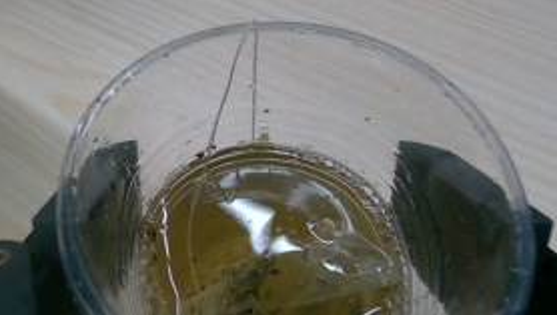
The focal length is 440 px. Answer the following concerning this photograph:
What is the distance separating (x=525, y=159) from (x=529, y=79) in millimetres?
56

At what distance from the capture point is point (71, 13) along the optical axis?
0.227 meters

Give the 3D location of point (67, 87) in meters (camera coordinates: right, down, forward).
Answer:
(-0.101, -0.033, 0.196)

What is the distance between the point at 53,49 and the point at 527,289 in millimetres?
219

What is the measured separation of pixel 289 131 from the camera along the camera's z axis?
138 millimetres

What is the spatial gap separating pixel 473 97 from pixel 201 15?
148 millimetres

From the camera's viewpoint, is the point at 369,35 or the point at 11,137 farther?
the point at 369,35

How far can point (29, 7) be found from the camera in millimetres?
226

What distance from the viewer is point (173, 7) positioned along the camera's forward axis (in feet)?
0.786

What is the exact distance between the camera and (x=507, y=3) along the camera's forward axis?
0.907 ft

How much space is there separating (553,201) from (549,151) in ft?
0.090

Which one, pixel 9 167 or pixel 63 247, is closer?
pixel 63 247

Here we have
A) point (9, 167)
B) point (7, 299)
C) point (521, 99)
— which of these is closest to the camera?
point (7, 299)

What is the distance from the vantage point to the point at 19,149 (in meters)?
0.173

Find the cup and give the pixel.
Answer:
(285, 69)

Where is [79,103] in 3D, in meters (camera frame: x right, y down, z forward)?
(-0.092, -0.025, 0.192)

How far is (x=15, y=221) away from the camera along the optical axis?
0.156 metres

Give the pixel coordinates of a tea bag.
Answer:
[275, 283]

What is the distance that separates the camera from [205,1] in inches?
9.68
